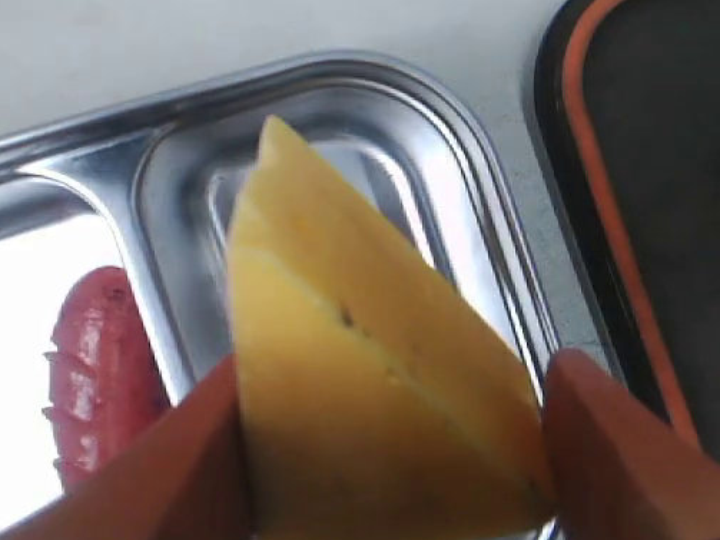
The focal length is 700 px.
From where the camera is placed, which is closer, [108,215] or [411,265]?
[411,265]

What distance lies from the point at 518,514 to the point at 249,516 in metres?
0.04

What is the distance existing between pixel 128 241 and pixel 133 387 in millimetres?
47

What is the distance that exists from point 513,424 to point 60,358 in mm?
137

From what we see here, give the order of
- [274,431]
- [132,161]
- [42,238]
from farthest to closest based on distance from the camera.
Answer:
1. [42,238]
2. [132,161]
3. [274,431]

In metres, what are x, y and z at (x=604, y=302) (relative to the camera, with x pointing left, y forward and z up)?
(-0.081, 0.231, -0.011)

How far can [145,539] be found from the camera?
0.07m

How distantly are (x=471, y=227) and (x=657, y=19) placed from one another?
10.6cm

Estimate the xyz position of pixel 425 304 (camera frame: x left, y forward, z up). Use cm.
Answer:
(-1.0, 10.8, -0.5)

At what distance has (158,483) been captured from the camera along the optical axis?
0.08 metres

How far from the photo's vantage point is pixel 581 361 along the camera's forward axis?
111 millimetres

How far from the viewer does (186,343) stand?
18.1 centimetres

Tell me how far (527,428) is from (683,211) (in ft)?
0.50

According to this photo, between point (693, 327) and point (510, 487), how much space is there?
162 mm

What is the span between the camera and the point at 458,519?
0.11 m

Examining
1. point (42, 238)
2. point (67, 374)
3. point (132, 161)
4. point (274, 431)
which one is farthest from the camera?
point (42, 238)

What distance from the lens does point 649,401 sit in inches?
9.10

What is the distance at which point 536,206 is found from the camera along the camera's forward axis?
0.23 metres

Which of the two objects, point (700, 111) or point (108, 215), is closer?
point (108, 215)

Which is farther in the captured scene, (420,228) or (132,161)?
(420,228)

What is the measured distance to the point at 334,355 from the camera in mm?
96

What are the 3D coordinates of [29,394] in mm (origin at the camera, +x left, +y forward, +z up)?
(99, 222, -37)

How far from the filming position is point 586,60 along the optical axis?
0.22 m
